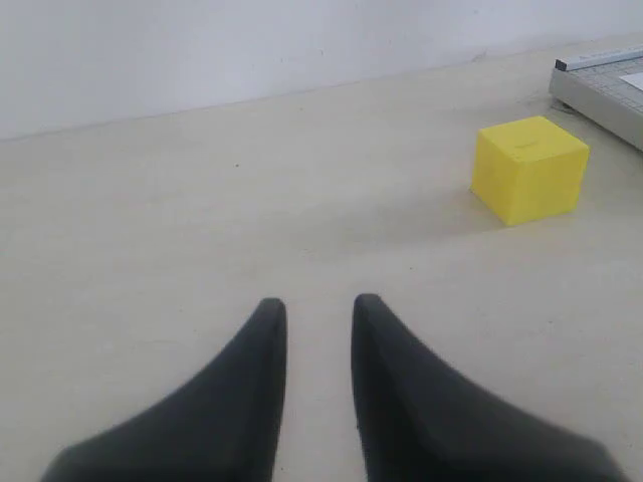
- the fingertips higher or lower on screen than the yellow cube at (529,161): lower
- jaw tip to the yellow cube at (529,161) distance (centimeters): 30.6
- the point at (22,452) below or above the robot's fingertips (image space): below
